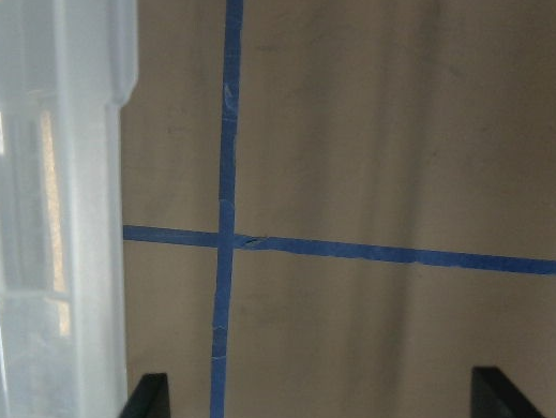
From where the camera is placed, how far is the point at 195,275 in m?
0.328

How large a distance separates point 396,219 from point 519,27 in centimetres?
13.0

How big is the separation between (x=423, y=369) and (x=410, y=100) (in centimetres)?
17.9

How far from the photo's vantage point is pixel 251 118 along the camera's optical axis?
0.300m

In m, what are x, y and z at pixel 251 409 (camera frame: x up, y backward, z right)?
(-0.141, -0.352, -0.019)

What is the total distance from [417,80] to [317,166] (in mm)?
77

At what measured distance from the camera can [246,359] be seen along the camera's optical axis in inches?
13.48

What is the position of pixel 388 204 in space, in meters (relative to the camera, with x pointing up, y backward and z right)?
(0.003, -0.310, 0.069)

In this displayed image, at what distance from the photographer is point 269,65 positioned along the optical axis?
0.292m

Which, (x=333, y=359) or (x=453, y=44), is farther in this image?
(x=333, y=359)

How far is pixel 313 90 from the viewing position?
29.5 centimetres

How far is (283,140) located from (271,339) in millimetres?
134

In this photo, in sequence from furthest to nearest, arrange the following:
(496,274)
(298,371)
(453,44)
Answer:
(298,371) → (496,274) → (453,44)

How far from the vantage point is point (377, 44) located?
28.6cm

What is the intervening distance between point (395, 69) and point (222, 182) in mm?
124

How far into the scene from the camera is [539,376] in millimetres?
336

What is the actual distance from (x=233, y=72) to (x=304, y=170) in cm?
7.3

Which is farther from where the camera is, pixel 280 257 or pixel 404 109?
pixel 280 257

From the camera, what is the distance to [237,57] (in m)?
0.292

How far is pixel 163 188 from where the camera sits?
0.314 meters

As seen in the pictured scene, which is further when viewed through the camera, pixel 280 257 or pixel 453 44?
pixel 280 257

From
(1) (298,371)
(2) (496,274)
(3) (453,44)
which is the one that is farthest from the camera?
(1) (298,371)

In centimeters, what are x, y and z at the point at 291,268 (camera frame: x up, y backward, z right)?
(-3.9, -32.4, 0.9)
